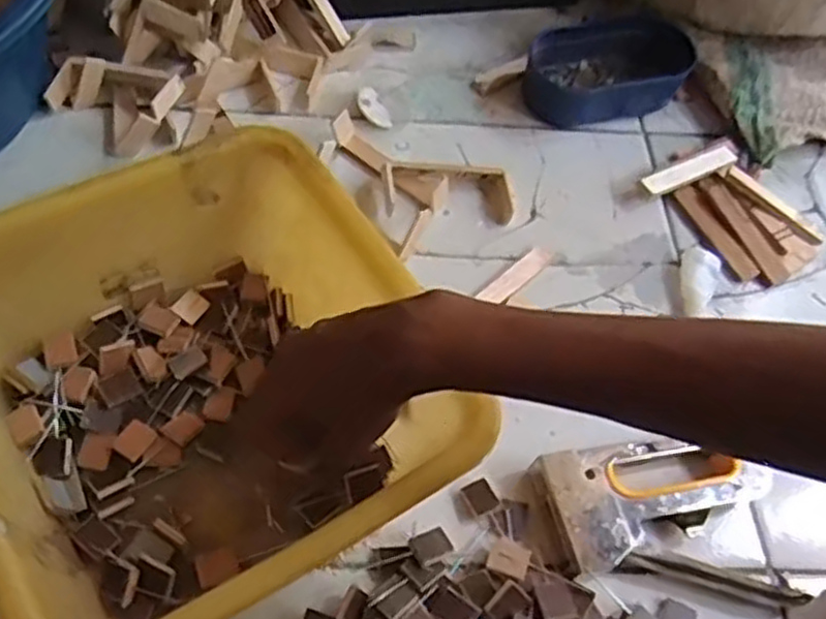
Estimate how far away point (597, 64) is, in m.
0.692
